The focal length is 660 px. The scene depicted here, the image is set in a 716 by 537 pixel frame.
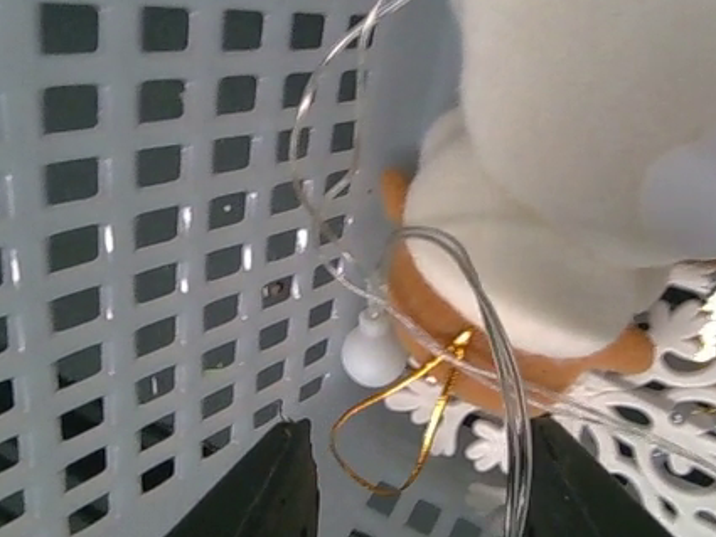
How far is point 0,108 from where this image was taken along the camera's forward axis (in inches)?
3.31

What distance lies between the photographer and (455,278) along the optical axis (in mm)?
124

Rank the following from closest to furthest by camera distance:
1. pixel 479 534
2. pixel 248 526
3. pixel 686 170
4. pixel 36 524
pixel 248 526
pixel 686 170
pixel 36 524
pixel 479 534

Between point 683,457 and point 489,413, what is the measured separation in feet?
0.131

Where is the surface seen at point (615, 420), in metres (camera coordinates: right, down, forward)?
(0.054, 0.031, 0.136)

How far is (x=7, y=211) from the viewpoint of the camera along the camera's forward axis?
0.090m

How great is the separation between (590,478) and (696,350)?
0.073 meters

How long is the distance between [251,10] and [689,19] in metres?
0.067

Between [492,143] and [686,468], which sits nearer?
[492,143]

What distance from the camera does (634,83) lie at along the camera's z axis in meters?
0.086

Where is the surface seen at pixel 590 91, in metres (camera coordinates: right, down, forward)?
(0.033, -0.025, 0.090)

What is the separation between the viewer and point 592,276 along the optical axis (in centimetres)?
11.0

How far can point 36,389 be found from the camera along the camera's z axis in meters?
0.106

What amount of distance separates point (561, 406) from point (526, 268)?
0.039 meters

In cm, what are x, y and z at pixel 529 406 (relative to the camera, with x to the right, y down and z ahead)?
(3.6, 2.9, 14.0)

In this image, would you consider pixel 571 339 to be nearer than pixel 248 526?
No

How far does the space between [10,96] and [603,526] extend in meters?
0.084

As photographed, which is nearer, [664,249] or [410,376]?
[664,249]

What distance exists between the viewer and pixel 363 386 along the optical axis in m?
0.182

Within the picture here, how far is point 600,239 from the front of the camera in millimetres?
102

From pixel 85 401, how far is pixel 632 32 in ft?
0.338

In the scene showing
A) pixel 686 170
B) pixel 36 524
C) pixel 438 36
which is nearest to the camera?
pixel 686 170

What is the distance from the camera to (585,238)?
0.343 ft
